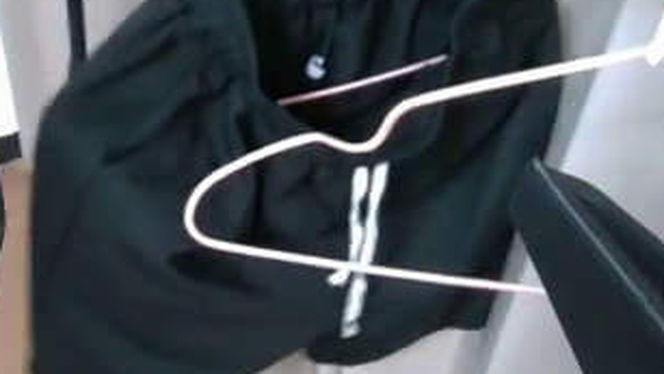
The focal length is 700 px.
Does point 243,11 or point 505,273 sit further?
point 505,273

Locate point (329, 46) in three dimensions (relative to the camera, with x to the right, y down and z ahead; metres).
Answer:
(-0.004, -0.115, 0.585)

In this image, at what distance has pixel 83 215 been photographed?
0.524 meters

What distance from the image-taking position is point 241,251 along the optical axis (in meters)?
0.558

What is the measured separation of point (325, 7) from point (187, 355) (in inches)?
13.30

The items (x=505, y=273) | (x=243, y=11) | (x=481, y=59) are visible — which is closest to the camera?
(x=243, y=11)

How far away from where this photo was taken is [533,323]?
0.845 meters

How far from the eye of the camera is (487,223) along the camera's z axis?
2.205ft

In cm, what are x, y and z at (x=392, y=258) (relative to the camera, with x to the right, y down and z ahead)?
(5.3, 6.6, 65.4)

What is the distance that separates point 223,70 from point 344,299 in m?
0.264

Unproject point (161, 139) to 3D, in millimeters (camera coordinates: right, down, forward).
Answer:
(-125, -35, 499)

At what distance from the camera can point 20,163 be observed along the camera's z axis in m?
2.022

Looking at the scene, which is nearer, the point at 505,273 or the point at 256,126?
the point at 256,126

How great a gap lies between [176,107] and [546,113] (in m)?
0.348

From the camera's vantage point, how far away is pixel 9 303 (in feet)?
5.251

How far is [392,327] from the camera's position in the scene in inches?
27.96

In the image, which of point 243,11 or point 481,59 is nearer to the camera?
point 243,11

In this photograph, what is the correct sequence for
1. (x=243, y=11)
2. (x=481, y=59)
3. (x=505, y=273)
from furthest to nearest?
(x=505, y=273), (x=481, y=59), (x=243, y=11)

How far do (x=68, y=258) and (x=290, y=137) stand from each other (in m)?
0.218

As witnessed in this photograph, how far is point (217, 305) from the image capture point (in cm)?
59.1

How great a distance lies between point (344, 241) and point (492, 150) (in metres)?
0.153

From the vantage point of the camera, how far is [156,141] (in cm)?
49.9

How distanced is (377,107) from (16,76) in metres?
1.539
